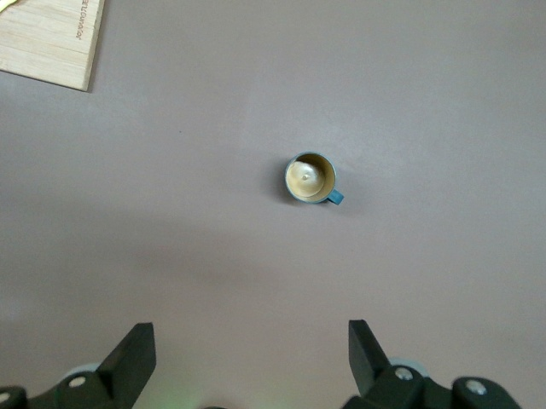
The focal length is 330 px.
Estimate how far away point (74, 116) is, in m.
0.616
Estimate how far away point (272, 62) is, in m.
0.604
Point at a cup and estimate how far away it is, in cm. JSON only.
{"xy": [310, 174], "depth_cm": 61.9}
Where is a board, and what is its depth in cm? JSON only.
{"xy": [48, 36], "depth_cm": 58.6}
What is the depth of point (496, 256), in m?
0.628
